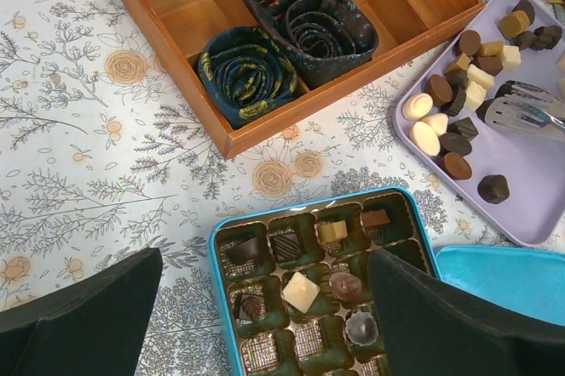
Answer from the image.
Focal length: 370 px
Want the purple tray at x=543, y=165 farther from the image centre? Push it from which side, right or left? left
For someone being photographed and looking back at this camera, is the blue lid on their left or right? left
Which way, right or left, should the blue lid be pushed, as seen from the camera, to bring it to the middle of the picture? left
